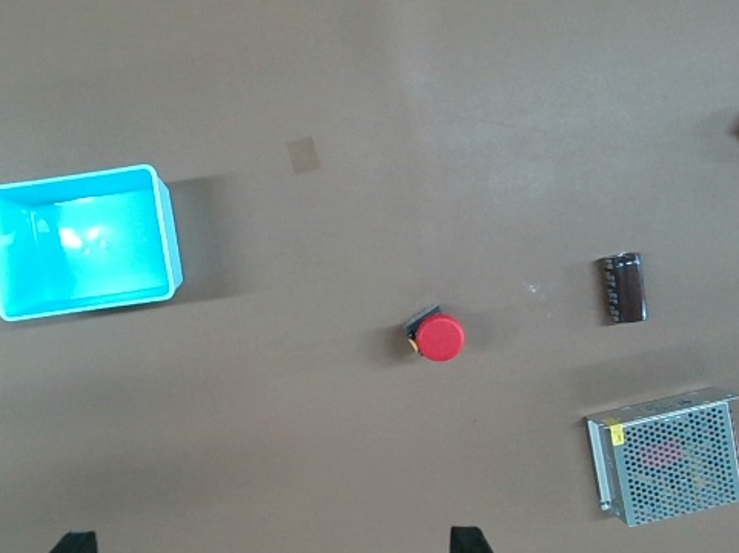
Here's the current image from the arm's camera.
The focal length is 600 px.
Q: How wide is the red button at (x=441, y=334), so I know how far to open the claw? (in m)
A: Approximately 0.039 metres.
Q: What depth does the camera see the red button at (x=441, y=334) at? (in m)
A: Approximately 0.482 metres.
